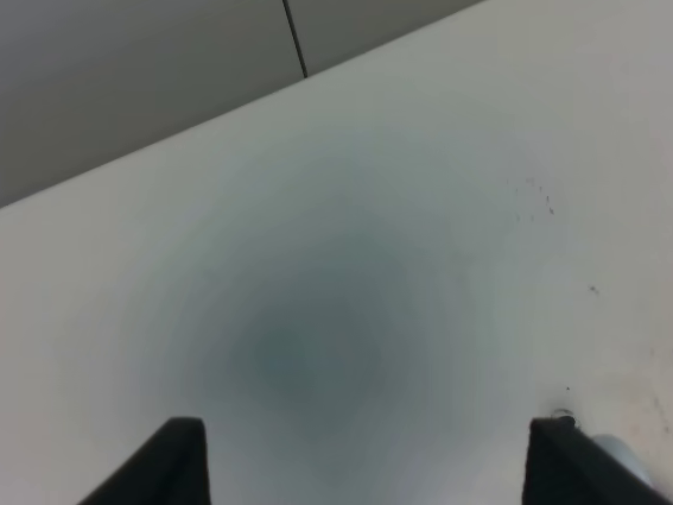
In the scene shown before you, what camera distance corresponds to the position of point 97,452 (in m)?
0.361

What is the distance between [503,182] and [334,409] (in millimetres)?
148

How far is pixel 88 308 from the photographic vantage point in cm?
38.5

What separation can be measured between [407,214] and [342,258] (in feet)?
0.138

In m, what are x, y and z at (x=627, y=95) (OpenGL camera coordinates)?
(0.156, 0.084, -0.390)

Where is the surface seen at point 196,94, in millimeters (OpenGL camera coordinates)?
(-98, 111, -510)

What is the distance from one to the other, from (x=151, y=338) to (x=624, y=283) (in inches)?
9.54

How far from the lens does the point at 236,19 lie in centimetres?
45.9

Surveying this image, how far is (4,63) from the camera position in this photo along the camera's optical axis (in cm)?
43.2

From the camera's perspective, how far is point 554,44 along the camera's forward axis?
1.324 feet

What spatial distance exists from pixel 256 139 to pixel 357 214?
0.241 ft

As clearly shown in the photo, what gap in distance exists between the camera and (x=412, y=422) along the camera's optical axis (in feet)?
1.148

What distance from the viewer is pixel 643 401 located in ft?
1.126

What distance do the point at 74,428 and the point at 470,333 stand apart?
20.4 cm

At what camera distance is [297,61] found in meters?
0.511

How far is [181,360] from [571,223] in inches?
8.37

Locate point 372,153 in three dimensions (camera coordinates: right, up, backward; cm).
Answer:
(2.0, 5.4, -39.6)

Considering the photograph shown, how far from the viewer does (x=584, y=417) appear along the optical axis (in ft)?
1.124
